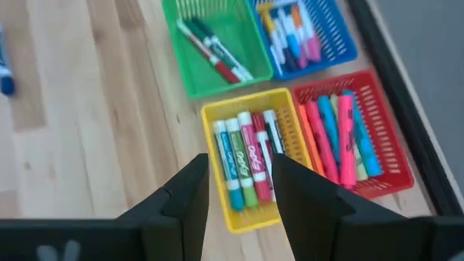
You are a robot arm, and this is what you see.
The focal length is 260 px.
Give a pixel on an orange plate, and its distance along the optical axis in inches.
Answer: I can't find the orange plate in this picture.
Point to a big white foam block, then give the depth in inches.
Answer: I don't see any big white foam block in this image.
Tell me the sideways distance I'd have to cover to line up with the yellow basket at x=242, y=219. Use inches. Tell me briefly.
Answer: 0.8 inches to the right, approximately.
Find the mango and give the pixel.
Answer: I don't see a mango.
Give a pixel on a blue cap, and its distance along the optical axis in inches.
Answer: x=6, y=85, 14.2 inches
